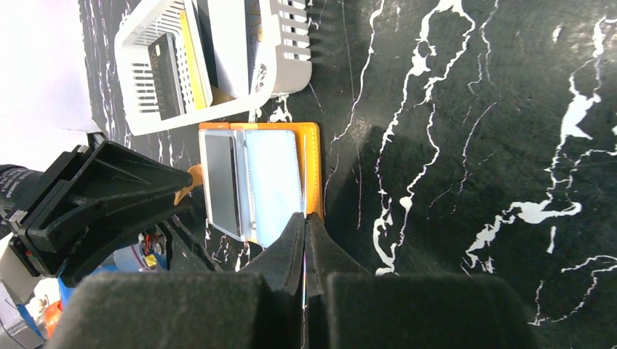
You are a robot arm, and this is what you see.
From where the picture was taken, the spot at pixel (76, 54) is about 620 millimetres away.
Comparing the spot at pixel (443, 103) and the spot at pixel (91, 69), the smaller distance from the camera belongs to the spot at pixel (443, 103).
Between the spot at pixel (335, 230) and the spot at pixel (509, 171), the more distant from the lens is the spot at pixel (335, 230).
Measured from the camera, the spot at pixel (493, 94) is 129 millimetres away.
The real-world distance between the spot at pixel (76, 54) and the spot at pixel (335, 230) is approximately 691 millimetres.
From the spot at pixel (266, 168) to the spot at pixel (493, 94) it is 151 millimetres.
